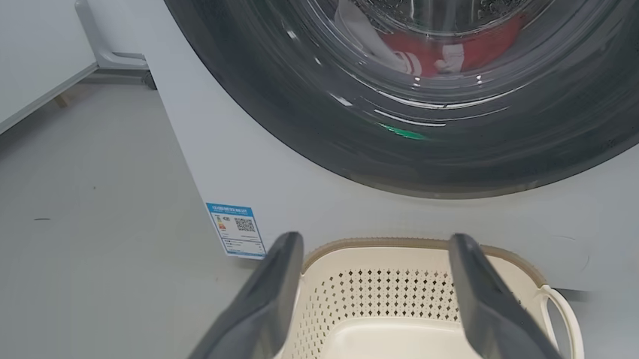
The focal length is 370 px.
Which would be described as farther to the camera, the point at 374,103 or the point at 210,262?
the point at 210,262

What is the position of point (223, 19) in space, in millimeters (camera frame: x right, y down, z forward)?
(-80, -136, 342)

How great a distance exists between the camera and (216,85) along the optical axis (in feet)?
1.361

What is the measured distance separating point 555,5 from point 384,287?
0.367 metres

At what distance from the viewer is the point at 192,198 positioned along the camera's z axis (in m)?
0.782

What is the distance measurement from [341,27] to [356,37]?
0.061ft

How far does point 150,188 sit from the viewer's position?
0.826 meters

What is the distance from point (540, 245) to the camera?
435 mm

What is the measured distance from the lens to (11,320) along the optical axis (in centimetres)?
58.7

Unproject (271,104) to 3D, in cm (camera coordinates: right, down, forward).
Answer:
(-4.4, -7.0, 36.5)

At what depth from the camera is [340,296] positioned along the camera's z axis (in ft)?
1.571

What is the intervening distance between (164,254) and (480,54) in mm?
581

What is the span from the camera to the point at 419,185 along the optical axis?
0.369 metres

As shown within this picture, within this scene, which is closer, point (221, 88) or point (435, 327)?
point (221, 88)

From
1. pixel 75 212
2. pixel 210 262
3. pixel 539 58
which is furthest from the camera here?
pixel 75 212

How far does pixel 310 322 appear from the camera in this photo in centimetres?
43.4

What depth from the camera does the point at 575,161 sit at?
0.305 metres

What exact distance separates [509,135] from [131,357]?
54.4 centimetres

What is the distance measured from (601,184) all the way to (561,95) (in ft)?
0.468

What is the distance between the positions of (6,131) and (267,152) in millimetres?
1003

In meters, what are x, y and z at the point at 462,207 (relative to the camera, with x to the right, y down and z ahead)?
(0.173, 0.035, 0.429)

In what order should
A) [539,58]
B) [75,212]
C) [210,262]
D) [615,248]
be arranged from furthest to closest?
[75,212], [210,262], [615,248], [539,58]

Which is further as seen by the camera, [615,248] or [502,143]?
[615,248]
